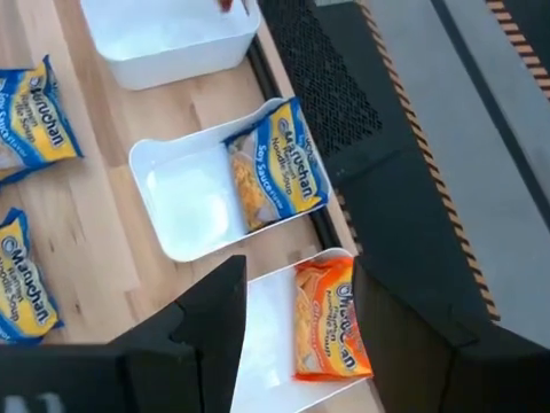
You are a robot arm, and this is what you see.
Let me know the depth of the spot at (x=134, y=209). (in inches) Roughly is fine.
18 inches
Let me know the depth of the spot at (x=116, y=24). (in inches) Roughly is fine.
19 inches
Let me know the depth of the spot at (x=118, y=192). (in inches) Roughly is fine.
18 inches
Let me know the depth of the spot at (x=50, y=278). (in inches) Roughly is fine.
16 inches
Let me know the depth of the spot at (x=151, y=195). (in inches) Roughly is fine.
18 inches
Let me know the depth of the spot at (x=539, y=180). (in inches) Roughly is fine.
65 inches
